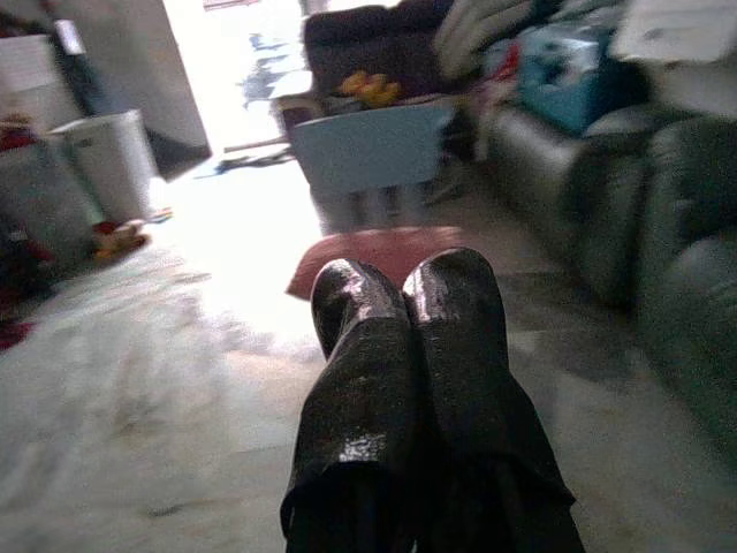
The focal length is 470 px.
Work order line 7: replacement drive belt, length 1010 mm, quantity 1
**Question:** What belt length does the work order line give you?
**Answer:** The work order gives a belt length of 1010 mm.

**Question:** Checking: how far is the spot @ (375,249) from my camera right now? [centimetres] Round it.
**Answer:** The spot @ (375,249) sits about 99 cm away.

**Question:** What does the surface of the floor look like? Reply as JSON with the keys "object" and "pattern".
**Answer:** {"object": "floor", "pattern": "pale with blotchy grey, marble-like markings"}

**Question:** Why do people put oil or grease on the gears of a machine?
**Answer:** Oil or grease reduces friction and wear between the gear teeth.

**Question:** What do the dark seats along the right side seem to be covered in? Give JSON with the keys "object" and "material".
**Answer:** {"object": "dark seats on the right", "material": "leather or a leather-like material"}

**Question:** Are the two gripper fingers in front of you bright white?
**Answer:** No, the two gripper fingers are black.

